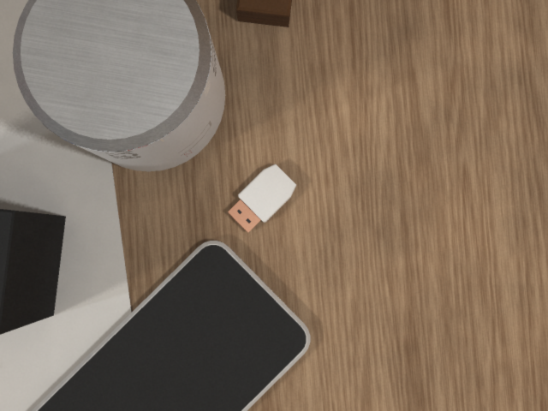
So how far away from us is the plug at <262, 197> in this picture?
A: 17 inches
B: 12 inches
A
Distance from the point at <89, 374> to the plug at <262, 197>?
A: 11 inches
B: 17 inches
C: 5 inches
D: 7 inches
C
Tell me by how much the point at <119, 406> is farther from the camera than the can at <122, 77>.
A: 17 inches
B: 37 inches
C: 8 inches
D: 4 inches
D
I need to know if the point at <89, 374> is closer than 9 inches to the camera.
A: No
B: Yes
A
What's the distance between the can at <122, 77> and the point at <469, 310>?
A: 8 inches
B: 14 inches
A
